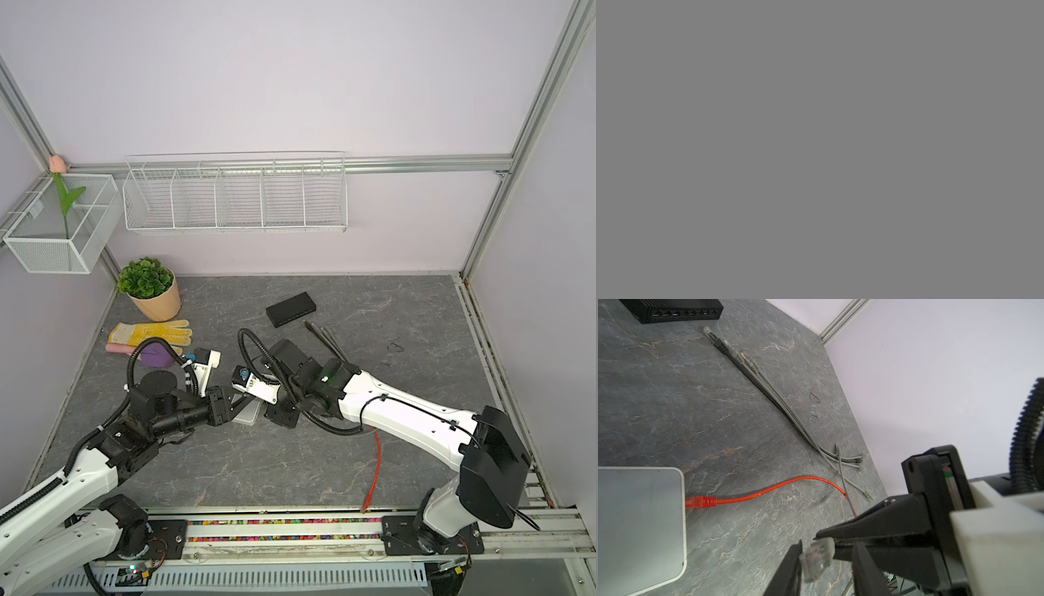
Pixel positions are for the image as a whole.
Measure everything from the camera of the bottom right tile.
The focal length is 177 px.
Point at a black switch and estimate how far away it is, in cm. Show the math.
Pixel: (669, 310)
Edge pixels: (630, 311), (722, 311)
Apparent size = 722 - 630 = 92 px
True size ≈ 13.7 cm
Distance from the camera = focal length · true size / apparent size = 177 · 13.7 / 92 = 26.4 cm
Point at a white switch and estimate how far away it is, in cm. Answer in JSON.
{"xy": [629, 535], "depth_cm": 15.3}
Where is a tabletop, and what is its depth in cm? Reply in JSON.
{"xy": [651, 393], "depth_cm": 21.9}
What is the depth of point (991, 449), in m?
0.556
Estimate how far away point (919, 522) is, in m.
0.108
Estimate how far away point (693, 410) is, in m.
0.248
